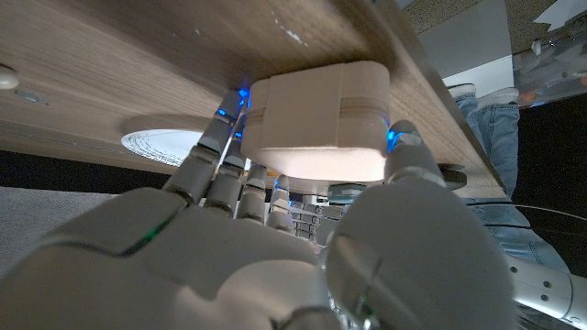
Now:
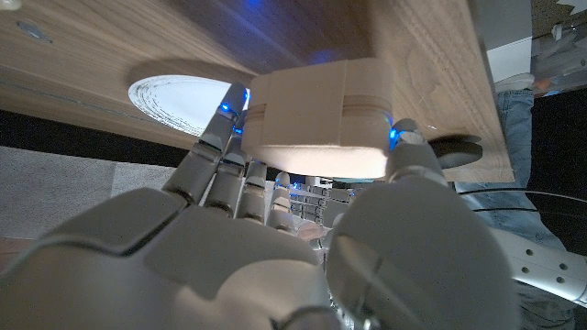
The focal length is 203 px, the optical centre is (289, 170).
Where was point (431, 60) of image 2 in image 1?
[402, 113]
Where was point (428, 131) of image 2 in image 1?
hidden
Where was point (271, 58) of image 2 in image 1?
hidden
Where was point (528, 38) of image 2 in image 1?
[508, 56]
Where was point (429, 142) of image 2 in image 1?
hidden
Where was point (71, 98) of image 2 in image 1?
[66, 141]
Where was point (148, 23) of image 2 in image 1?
[137, 91]
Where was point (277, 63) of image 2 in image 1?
hidden
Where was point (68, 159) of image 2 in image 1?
[62, 194]
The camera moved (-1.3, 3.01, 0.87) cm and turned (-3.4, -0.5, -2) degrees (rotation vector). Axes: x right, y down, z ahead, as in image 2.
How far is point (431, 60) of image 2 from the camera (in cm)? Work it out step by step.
Same point in image 1: (402, 113)
Lens distortion: small, but non-square pixels can throw off triangulation
Depth by eye ≈ 16.4 cm
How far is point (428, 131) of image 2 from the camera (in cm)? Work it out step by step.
Same point in image 1: hidden, so can't triangulate
Depth by eye ≈ 30.7 cm
